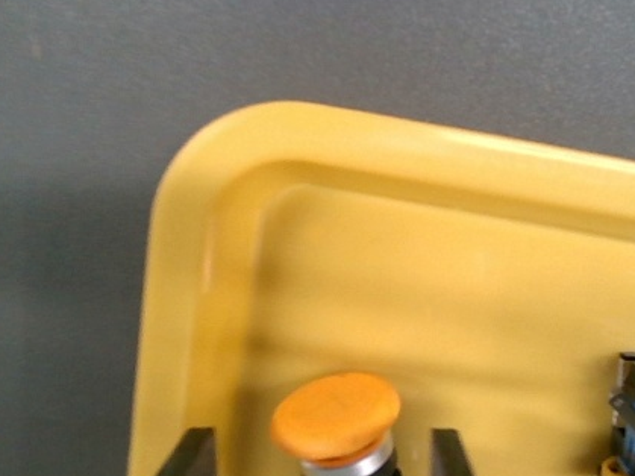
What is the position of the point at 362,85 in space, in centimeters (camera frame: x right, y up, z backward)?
(1.4, 4.5, -17.5)

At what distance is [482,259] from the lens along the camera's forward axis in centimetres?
17.9

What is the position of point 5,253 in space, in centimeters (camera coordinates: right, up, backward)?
(-10.2, -0.5, -19.7)

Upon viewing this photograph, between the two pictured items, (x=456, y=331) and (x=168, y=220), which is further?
(x=456, y=331)

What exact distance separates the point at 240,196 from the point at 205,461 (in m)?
0.071

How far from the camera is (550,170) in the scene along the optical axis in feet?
0.484

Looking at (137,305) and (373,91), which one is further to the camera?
(137,305)

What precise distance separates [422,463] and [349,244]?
3.12 inches

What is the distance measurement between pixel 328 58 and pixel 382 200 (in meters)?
0.045

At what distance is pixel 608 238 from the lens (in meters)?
0.174

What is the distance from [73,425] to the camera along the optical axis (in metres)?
0.207

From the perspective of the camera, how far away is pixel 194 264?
0.160 meters

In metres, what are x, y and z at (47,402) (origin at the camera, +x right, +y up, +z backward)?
(-0.094, -0.057, -0.206)

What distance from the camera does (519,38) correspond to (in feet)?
0.552

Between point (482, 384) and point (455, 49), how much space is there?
0.105 metres

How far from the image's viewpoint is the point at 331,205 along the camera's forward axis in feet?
0.593

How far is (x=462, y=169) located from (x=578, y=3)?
0.208ft

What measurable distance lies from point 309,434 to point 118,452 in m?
0.083

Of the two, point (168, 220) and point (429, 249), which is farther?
point (429, 249)

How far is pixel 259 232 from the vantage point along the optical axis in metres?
0.181

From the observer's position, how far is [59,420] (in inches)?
8.15
